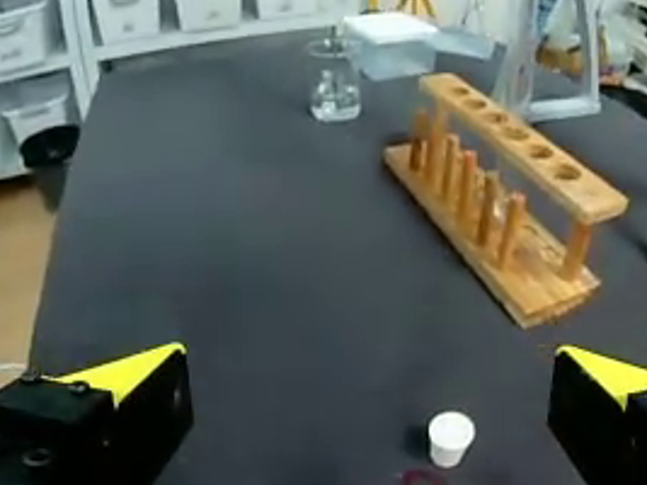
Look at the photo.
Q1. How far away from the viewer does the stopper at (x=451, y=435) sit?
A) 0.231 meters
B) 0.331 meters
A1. A)

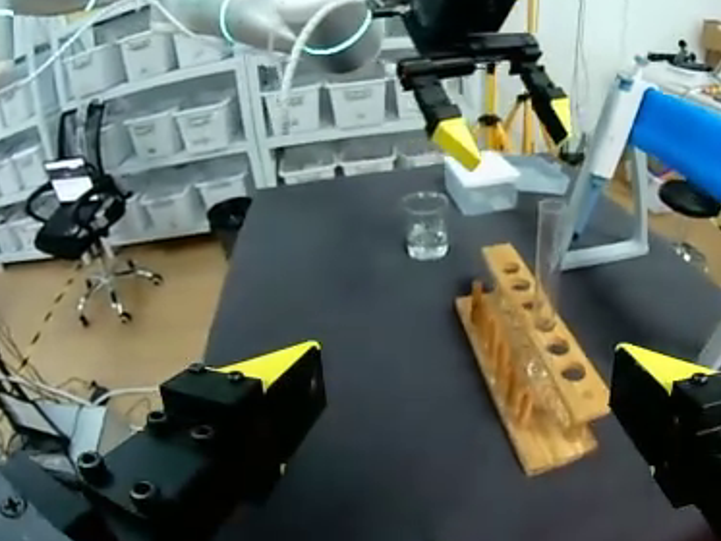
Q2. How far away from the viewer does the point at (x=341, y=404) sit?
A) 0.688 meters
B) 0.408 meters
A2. B)

